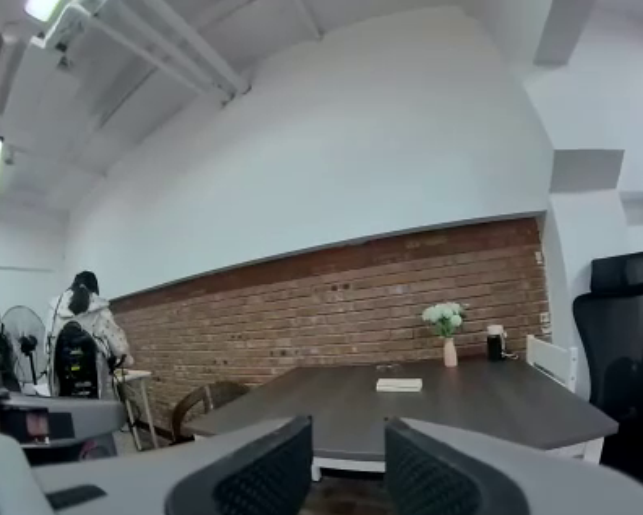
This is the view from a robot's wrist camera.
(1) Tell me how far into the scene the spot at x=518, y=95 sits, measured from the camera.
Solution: ~89.5 cm
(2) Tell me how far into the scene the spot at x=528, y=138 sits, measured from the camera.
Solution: ~92.8 cm
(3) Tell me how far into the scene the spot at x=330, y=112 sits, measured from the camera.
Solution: ~140.9 cm
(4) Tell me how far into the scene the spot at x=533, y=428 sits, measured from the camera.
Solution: ~34.2 cm
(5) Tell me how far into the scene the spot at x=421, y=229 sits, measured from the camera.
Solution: ~114.2 cm
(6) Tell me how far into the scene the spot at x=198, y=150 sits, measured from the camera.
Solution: ~184.5 cm
